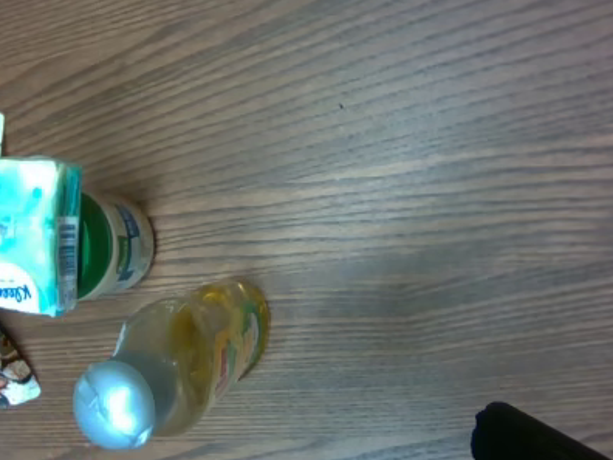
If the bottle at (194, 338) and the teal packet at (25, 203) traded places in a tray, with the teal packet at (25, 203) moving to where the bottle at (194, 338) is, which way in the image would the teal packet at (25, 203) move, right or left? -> right
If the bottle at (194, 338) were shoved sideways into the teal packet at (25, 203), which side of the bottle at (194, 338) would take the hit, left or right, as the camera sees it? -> left
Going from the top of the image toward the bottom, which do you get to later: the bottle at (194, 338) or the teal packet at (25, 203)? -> the bottle
